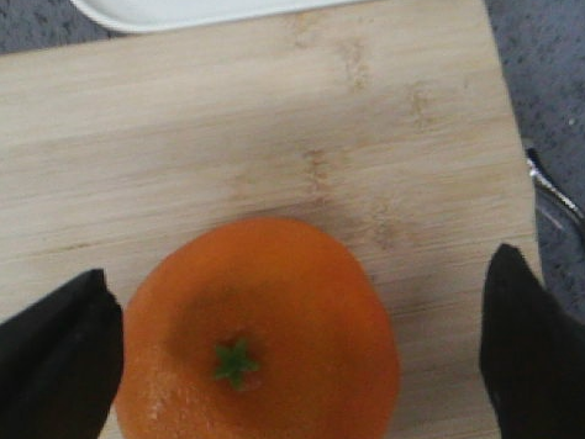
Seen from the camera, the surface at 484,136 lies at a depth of 20 cm.
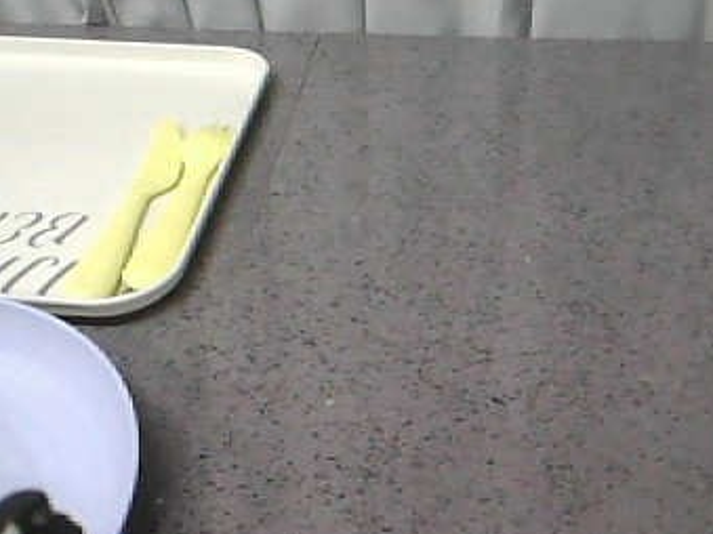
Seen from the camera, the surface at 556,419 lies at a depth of 40 cm.
